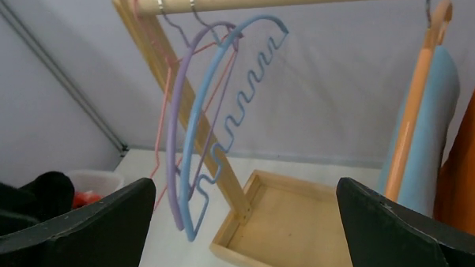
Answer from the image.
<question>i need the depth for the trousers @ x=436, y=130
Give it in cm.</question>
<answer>35.4</answer>
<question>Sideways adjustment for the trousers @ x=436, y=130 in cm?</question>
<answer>right: 21.6</answer>
